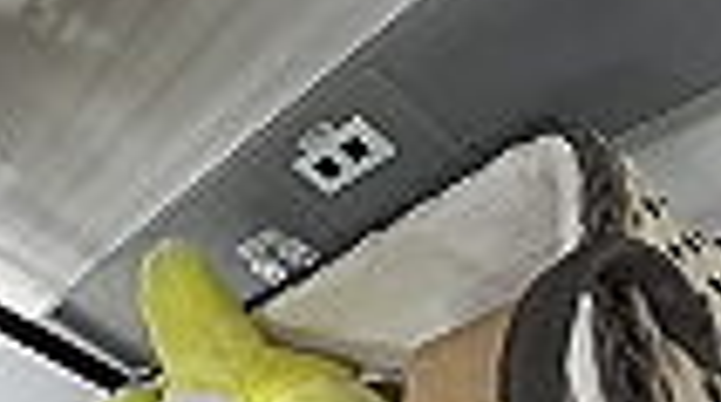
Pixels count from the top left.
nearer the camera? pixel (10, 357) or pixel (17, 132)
Pixel (17, 132).
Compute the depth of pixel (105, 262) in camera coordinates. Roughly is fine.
Approximately 60 centimeters.
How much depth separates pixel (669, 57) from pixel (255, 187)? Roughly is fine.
Approximately 14 centimeters.
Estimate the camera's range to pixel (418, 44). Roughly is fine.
Approximately 31 centimeters.
